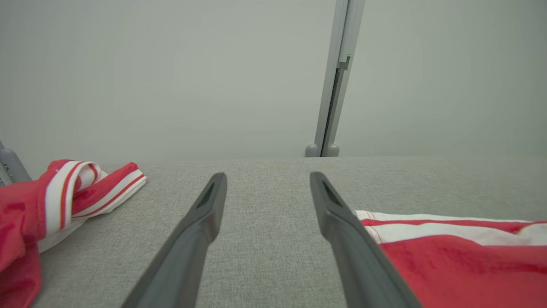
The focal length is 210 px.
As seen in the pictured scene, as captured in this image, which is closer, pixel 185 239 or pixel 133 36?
pixel 185 239

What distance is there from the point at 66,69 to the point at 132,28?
218mm

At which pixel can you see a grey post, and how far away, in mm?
[333,85], 621 mm

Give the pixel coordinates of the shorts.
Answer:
(448, 265)

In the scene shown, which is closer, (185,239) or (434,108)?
(185,239)

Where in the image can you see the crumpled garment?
(25,205)

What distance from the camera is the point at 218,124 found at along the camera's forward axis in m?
0.641

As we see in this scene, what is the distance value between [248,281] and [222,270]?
0.079 feet

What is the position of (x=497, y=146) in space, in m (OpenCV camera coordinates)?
(0.860, -0.071, 0.764)

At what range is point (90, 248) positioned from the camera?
0.191 metres

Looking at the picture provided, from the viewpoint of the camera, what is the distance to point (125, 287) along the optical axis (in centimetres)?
16.2

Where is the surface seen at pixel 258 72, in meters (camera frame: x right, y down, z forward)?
(-0.040, -0.253, 0.573)

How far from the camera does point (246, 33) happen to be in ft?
1.712

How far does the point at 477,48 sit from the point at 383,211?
0.692 meters

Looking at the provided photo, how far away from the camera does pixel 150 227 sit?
215 mm

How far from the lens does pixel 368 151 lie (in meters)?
0.737

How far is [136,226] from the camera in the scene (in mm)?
217

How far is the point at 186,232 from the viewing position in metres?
0.070

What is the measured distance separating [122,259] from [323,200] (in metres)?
0.196
